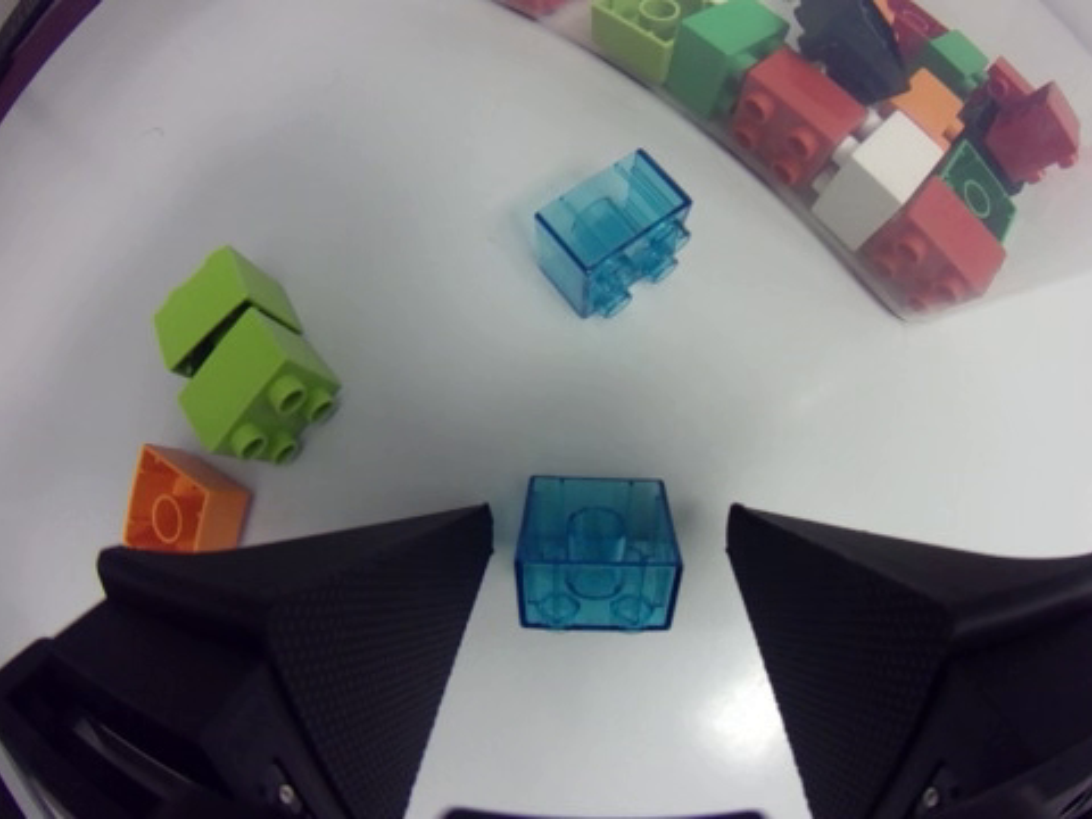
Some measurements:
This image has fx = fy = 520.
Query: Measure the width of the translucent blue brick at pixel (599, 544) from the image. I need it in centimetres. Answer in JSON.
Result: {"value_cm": 3.3}
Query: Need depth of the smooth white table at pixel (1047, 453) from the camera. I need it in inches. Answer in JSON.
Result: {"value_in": 5.5}
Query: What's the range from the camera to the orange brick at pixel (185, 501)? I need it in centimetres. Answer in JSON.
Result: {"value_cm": 10.0}
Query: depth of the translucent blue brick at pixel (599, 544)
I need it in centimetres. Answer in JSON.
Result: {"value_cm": 10.2}
